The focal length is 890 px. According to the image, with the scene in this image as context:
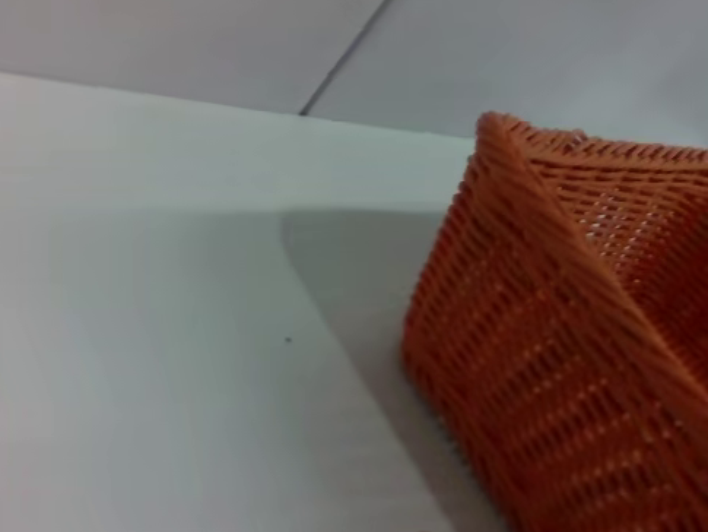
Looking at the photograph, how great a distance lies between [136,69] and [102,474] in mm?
184

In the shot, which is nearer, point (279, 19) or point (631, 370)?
point (631, 370)

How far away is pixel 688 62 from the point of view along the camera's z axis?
60.9 centimetres

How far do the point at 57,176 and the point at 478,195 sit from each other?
14.3 cm

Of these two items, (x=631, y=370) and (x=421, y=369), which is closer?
(x=631, y=370)

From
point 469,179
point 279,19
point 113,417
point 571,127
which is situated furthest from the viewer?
point 571,127

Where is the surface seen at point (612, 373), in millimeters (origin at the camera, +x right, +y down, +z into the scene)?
(75, 32, 264)

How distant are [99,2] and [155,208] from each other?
0.251 ft

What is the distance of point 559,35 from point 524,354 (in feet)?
0.878

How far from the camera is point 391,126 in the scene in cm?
49.2

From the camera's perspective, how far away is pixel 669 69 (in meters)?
0.604

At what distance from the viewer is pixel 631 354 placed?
0.842 feet

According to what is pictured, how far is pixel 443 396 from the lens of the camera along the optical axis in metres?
0.328

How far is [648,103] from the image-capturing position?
63.2cm

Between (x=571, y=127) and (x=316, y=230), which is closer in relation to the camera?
(x=316, y=230)

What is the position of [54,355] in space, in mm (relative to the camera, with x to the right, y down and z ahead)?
(-86, 26, 253)

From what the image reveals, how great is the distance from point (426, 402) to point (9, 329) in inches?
6.37

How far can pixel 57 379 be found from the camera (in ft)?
0.814

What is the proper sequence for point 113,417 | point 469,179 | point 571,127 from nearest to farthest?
point 113,417, point 469,179, point 571,127

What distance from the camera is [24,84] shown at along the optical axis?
32.8 centimetres

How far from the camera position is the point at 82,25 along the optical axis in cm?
32.8

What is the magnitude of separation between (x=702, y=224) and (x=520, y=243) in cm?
23.8

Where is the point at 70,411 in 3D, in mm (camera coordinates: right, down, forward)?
(-78, 40, 244)
